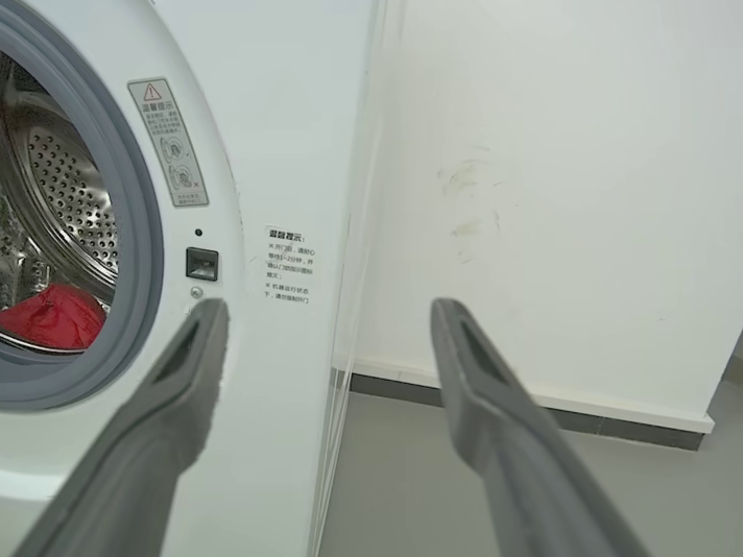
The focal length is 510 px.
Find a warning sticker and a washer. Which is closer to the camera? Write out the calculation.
Warning sticker: at (149, 90), depth ≈ 31.8 cm
Washer: at (1, 105), depth ≈ 75.3 cm
Comparison: 31.8 < 75.3
Answer: warning sticker
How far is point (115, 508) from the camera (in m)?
0.067
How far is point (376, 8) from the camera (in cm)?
26.7
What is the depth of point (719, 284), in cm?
86.4
